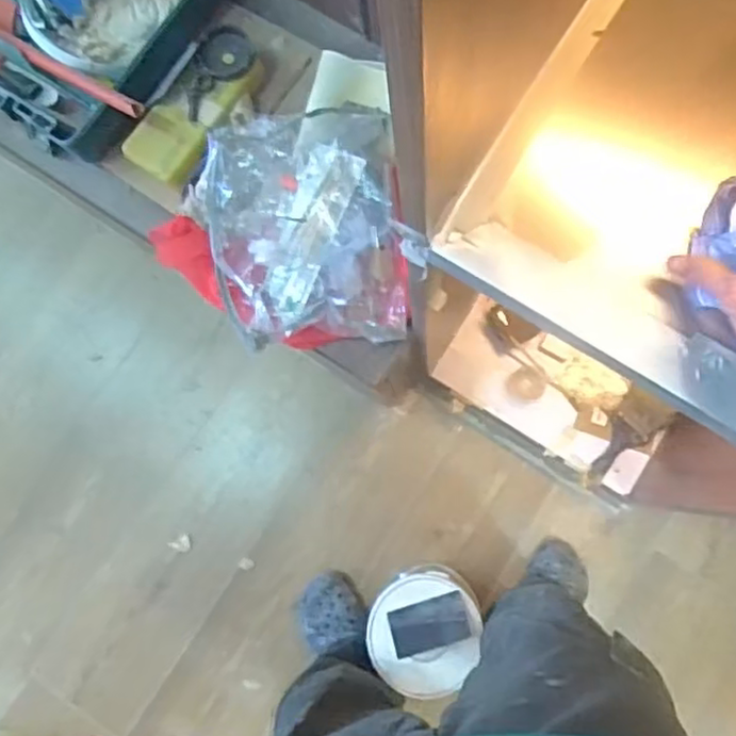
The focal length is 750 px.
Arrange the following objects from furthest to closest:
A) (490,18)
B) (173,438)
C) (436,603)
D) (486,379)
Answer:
(173,438) > (486,379) > (436,603) > (490,18)

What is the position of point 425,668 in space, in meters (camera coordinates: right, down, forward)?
(0.088, 0.452, 1.155)

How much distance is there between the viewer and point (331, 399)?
4.765ft

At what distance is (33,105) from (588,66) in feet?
2.621

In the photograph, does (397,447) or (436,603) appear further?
(397,447)

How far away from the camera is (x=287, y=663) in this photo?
1.415 meters

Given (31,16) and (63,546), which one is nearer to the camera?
(31,16)

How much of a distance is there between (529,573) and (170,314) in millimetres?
843

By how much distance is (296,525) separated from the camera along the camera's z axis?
4.712ft

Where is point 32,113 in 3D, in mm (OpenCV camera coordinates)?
(-467, -355, 1043)

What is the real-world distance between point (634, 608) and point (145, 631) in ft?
3.011

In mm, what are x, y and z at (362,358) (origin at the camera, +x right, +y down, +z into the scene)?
(-7, -14, 1090)

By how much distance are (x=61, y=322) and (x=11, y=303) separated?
0.113 m

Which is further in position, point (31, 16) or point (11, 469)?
point (11, 469)

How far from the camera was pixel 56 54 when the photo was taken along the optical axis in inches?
40.51

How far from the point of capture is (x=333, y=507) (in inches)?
56.58

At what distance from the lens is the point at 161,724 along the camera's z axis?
1.407 metres

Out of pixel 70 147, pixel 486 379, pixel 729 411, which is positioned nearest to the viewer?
pixel 729 411

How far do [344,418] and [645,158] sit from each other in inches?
36.69

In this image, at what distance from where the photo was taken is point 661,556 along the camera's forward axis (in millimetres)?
1415

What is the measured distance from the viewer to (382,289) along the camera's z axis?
1.008 metres

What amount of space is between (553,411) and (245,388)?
590mm

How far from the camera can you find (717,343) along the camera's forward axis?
0.548 m
